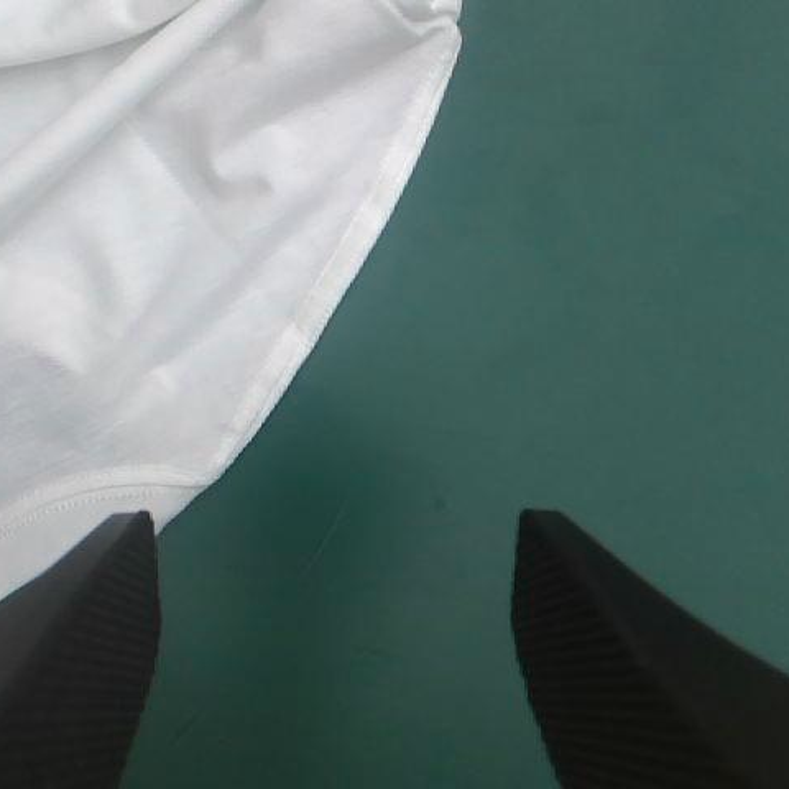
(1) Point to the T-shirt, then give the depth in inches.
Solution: (45,247), 11 in
